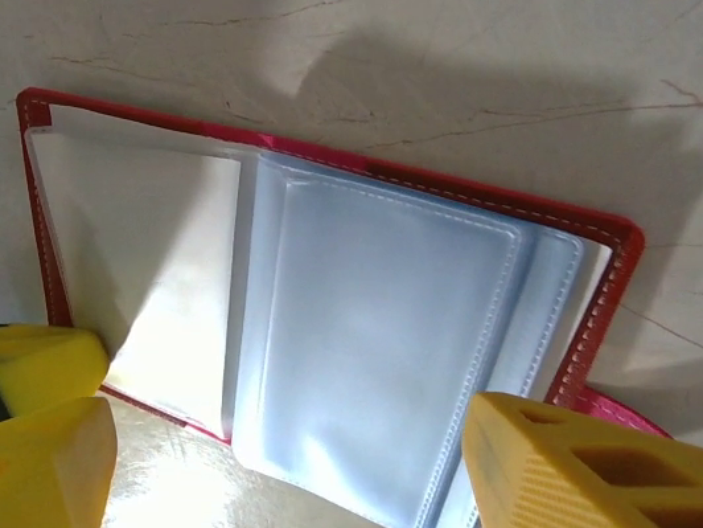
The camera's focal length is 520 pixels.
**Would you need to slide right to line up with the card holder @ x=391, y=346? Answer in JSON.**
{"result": true}

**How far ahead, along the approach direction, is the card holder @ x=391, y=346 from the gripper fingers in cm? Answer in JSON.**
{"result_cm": 3.1}

